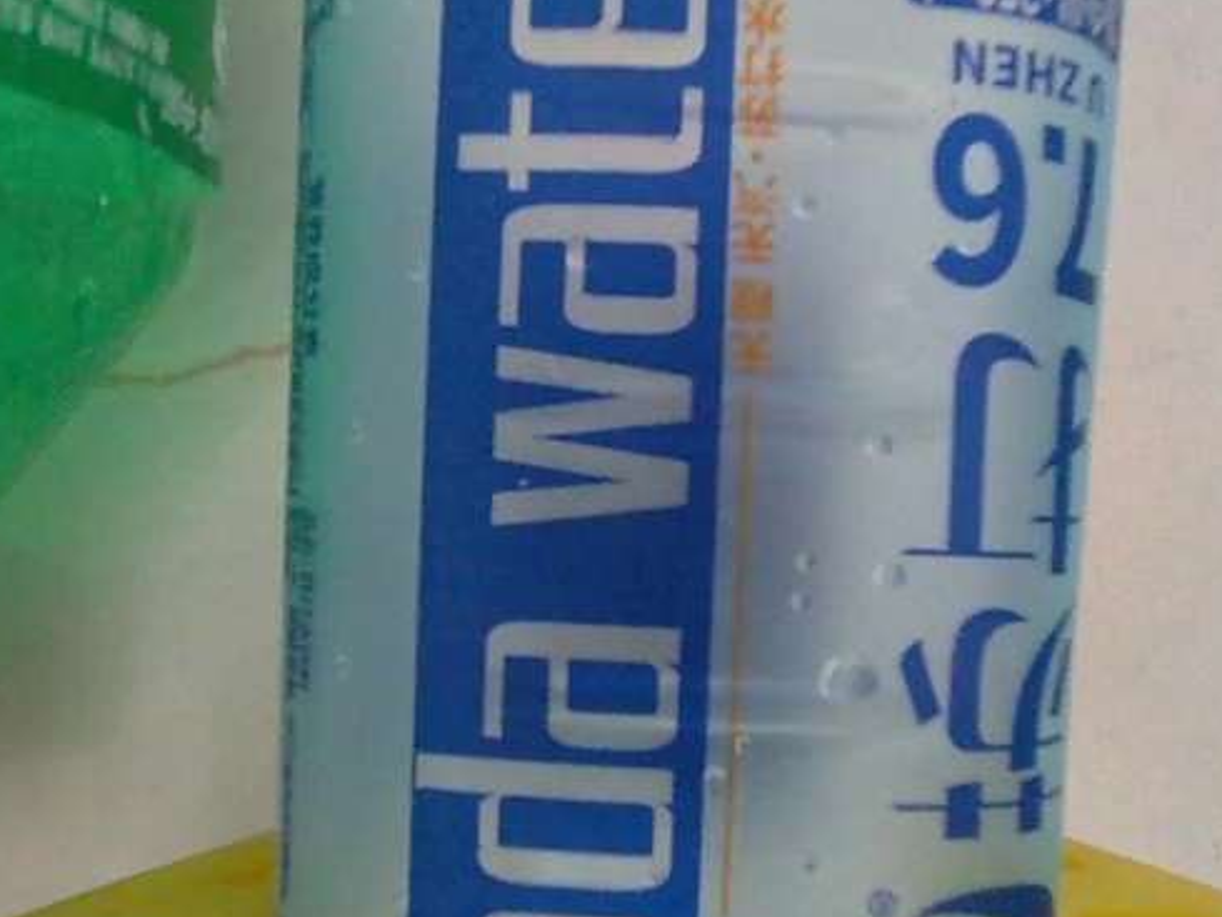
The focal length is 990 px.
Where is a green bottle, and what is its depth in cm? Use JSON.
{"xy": [16, 56], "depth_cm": 5.9}
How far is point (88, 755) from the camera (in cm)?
10.4
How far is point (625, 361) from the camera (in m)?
0.05
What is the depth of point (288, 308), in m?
0.11
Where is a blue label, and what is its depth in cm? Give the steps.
Location: (588, 48)
Edges: (424, 498), (713, 510)
Apparent span = √((713 - 424)² + (510 - 498)²) = 289 px
Real span ≈ 1.6 cm
Depth = focal length · real span / apparent span = 990 · 1.6 / 289 = 5.5 cm
